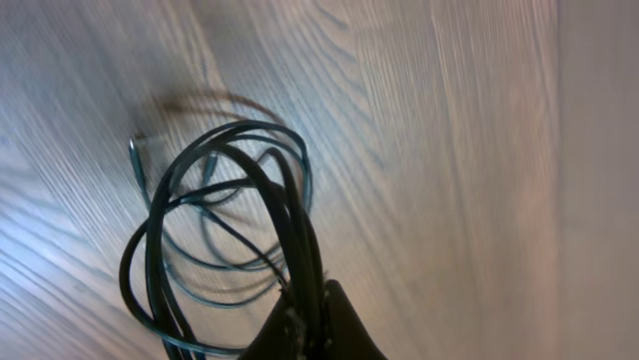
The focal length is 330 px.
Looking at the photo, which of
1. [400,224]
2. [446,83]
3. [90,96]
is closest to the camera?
[90,96]

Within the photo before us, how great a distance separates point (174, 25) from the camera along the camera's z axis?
0.252 m

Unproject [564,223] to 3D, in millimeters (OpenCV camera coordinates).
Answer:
(367, 64, 483)

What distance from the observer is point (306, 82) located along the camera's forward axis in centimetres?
29.9

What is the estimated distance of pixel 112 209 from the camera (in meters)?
0.276

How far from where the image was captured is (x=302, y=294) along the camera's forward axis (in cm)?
7.9

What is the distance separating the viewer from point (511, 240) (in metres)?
0.463

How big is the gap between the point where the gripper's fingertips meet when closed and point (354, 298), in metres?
0.322

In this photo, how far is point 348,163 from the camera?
0.339 metres

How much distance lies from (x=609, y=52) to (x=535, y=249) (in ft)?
0.924

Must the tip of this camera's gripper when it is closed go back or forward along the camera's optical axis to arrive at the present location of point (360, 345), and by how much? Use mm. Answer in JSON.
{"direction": "back", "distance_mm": 36}

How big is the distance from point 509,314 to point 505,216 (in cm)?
18.5

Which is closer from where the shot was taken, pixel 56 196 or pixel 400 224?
pixel 56 196

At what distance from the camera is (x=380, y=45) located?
313 mm

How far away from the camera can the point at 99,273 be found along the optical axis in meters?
0.288

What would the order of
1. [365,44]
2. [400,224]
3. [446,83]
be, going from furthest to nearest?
[400,224]
[446,83]
[365,44]

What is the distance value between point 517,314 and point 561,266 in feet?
0.347

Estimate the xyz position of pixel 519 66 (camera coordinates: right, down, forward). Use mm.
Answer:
(233, -134, 377)

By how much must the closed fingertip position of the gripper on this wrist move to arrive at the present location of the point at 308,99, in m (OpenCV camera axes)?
(-0.011, -0.110, 0.209)

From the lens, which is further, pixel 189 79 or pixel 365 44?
pixel 365 44

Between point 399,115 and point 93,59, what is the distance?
10.81 inches

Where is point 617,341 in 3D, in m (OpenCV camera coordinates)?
(0.451, 0.244, 0.489)

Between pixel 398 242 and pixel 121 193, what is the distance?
297 millimetres

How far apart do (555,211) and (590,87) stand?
18.9 centimetres

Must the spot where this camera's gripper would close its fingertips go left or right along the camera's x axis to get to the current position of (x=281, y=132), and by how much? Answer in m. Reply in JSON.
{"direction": "left", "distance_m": 0.036}

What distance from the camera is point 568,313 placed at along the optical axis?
55.5 centimetres

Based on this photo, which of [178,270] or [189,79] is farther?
[178,270]
